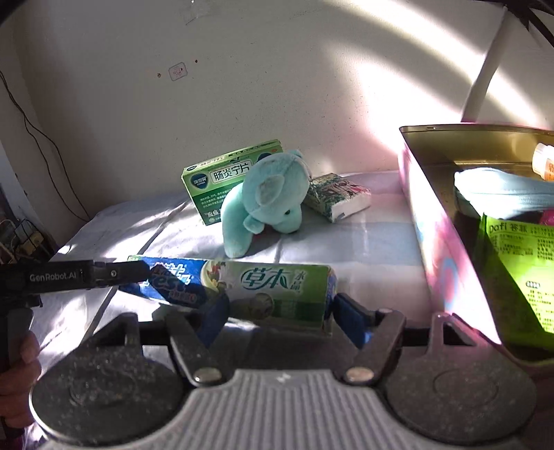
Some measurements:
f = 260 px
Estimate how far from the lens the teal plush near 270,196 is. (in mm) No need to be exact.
206 mm
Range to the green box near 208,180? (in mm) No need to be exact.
288 mm
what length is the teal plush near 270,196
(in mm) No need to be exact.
96 mm
